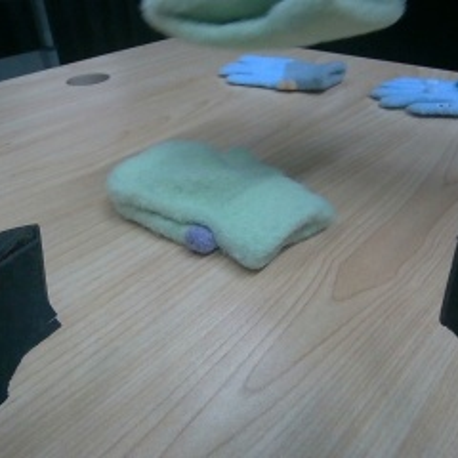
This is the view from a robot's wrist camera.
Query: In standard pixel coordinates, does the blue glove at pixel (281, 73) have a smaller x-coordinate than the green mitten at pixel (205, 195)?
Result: no
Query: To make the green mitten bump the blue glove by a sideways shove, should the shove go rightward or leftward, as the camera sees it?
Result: rightward
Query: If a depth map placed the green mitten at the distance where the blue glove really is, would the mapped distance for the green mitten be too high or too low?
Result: too high
